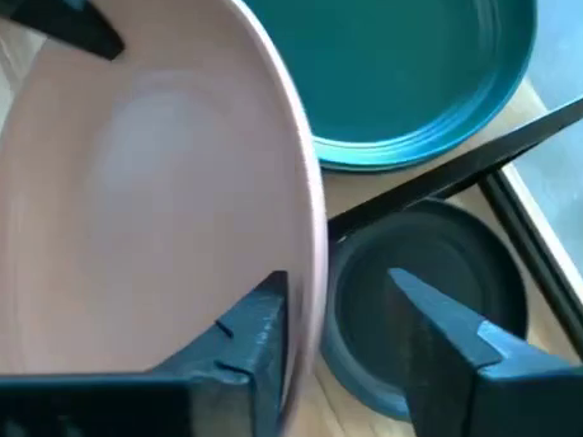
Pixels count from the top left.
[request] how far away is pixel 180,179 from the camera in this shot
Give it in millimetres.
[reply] About 150 mm
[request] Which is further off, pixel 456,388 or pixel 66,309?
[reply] Pixel 66,309
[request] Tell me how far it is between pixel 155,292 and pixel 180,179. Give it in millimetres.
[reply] About 43 mm
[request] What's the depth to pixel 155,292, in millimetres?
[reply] About 155 mm
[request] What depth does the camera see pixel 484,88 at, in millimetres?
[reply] About 224 mm
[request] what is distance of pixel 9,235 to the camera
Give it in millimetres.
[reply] About 189 mm
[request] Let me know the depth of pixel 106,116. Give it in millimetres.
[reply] About 173 mm
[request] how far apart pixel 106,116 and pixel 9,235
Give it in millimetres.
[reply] About 73 mm
